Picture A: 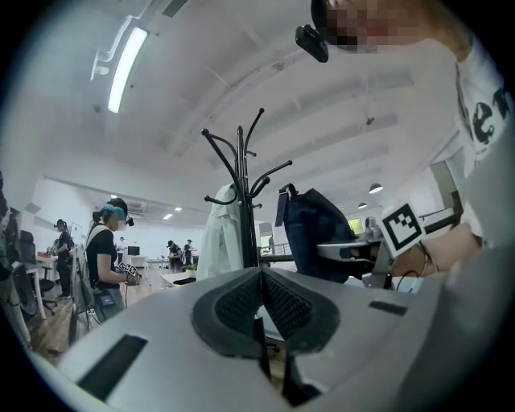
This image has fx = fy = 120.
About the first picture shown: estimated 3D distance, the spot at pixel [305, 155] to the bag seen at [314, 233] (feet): 13
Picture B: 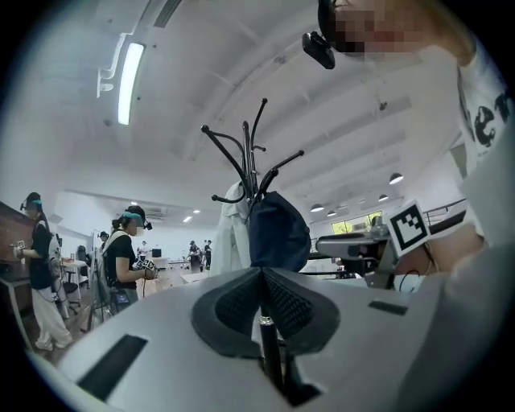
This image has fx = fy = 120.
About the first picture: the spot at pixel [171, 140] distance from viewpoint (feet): 7
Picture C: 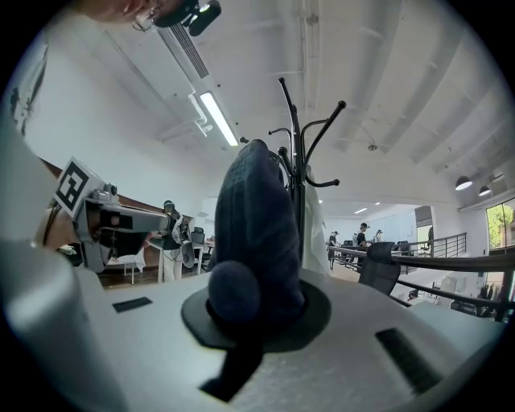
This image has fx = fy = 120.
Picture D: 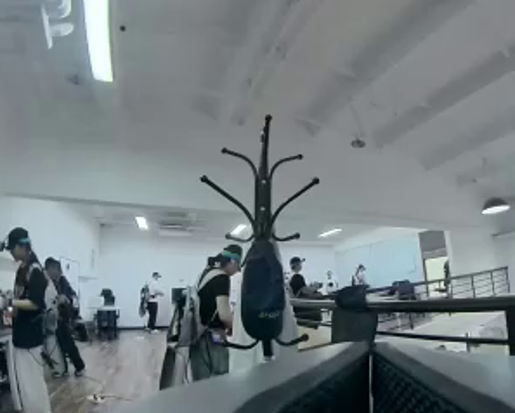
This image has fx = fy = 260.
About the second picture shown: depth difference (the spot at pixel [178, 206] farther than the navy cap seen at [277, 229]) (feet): 7
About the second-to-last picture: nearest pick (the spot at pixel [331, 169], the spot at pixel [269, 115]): spot at pixel [269, 115]
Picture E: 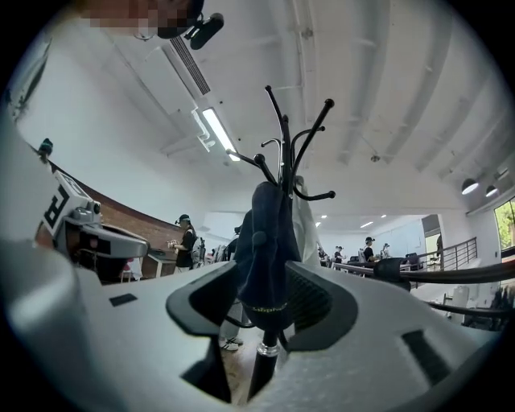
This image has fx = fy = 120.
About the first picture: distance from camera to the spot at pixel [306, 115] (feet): 7
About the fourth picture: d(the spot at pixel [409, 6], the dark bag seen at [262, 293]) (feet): 9
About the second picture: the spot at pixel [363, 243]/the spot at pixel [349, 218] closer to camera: spot at pixel [363, 243]
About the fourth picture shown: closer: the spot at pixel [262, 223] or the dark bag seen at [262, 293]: dark bag seen at [262, 293]
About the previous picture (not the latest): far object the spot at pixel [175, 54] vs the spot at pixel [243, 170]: spot at pixel [243, 170]
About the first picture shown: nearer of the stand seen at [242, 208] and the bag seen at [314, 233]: bag
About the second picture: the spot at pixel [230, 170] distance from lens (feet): 12
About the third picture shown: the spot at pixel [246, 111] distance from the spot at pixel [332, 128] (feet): 6
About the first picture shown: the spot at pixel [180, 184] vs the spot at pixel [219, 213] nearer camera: spot at pixel [219, 213]
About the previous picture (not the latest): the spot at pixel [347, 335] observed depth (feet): 5
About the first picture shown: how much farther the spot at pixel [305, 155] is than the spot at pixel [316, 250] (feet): 11
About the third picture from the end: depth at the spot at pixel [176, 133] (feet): 6
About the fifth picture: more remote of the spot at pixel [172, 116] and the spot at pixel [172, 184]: spot at pixel [172, 184]
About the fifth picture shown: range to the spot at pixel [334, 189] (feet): 9
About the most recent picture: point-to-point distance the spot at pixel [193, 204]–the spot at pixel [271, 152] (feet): 8
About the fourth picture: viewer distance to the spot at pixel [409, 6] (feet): 6
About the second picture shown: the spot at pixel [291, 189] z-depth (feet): 17
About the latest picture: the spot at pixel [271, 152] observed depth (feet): 9
